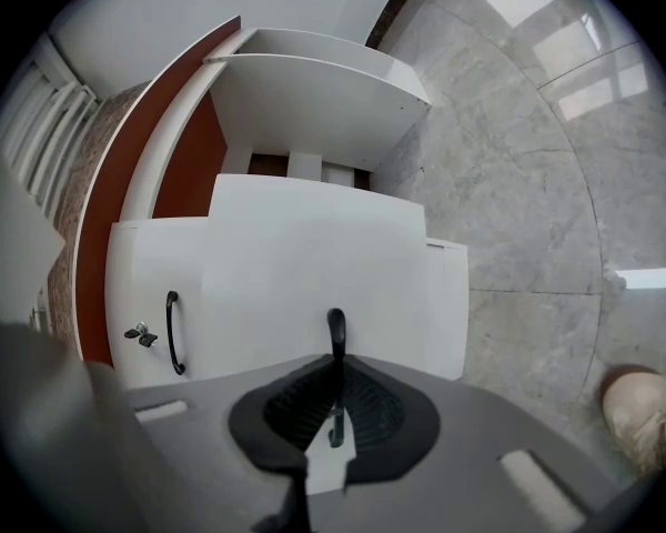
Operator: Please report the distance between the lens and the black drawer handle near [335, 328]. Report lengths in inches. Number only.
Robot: 4.3
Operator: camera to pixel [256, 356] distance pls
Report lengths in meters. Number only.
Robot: 0.098
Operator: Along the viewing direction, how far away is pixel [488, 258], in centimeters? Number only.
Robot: 29.4
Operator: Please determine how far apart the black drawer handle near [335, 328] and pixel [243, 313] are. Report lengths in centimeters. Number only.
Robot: 6.1
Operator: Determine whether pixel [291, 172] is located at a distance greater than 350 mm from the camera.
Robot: Yes.
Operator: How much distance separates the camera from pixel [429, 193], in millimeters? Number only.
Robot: 482
